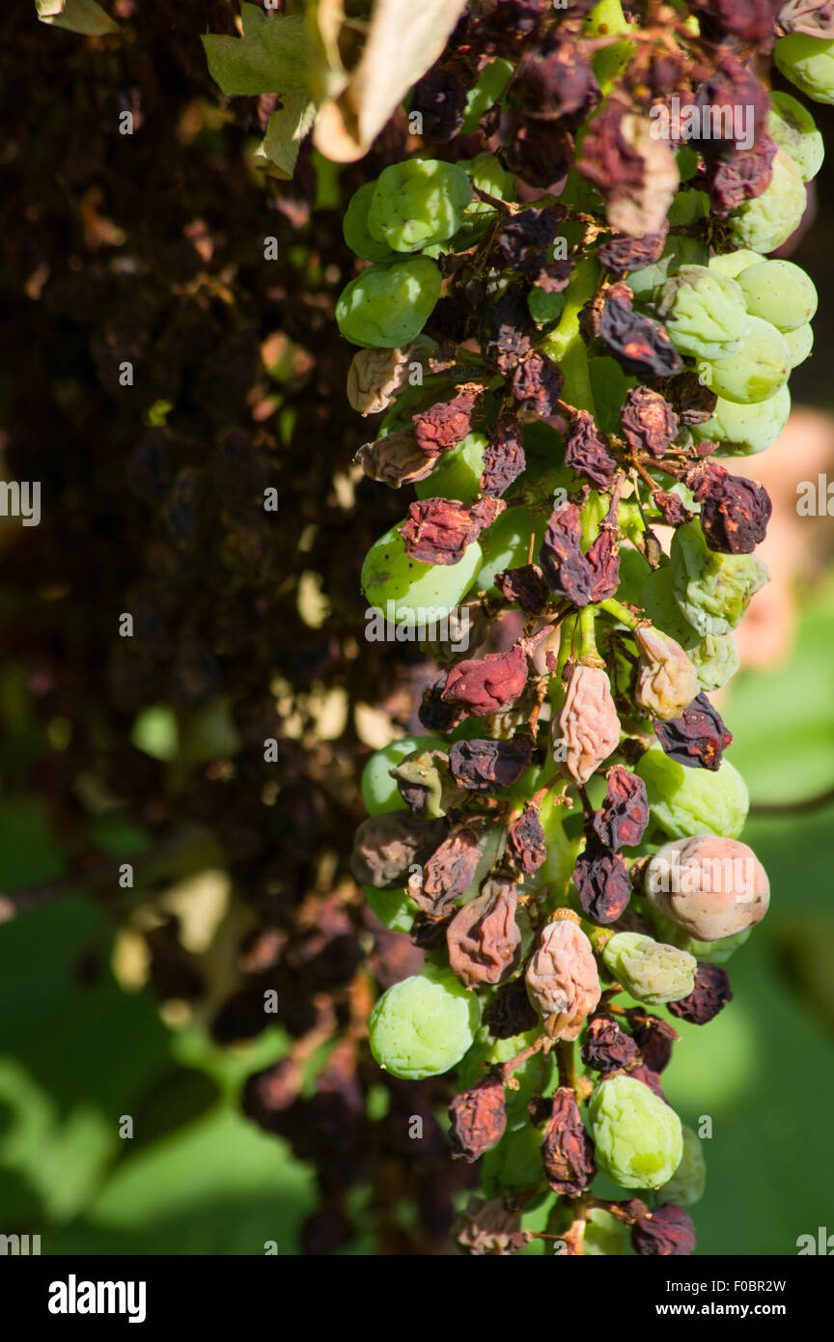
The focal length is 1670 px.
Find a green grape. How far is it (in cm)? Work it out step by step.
Pixel: (414, 581)
Edges: (362, 577), (469, 584)
Apparent size = √((469 - 362)² + (584 - 577)²) = 107 px
Actual size ≈ 1.5 cm
Distance = focal length · actual size / apparent size = 1670 · 1.5 / 107 = 23.4 cm
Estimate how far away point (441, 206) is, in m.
0.221
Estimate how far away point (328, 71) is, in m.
0.191
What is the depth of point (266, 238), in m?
0.280
